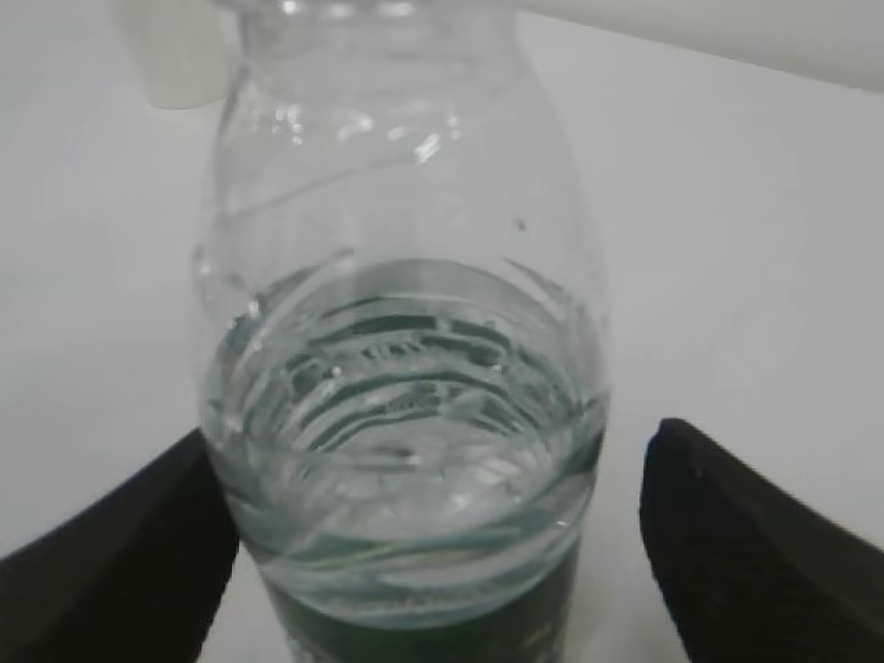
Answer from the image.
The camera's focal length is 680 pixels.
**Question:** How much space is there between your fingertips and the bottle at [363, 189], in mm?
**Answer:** 240 millimeters

